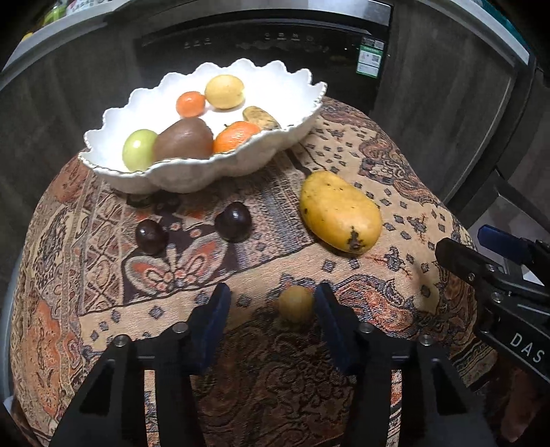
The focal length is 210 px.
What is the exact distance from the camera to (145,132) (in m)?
0.172

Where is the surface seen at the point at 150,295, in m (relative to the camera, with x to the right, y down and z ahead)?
(-0.092, 0.046, 0.136)

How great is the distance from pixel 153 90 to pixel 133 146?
0.546 ft

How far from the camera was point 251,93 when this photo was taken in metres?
0.270

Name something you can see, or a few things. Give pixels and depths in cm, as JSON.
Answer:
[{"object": "white scalloped bowl", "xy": [193, 175], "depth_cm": 13.2}, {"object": "mango", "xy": [340, 211], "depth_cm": 13.3}, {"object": "small yellow fruit", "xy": [296, 304], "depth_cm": 11.8}]

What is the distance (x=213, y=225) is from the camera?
172 millimetres

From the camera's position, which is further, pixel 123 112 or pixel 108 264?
pixel 123 112

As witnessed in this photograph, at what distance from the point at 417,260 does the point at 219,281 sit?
16.0 centimetres

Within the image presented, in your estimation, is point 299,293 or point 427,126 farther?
point 427,126

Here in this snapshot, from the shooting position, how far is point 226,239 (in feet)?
0.513

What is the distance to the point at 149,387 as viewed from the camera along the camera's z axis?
97 millimetres

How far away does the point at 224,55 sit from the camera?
0.332 meters

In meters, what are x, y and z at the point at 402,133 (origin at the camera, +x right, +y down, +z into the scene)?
(0.306, -0.236, 0.389)

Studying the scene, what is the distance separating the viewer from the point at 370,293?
135 mm

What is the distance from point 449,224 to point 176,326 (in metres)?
0.247

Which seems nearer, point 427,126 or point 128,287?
point 128,287

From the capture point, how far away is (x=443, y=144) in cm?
36.1

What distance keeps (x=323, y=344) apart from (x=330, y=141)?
21.9 cm
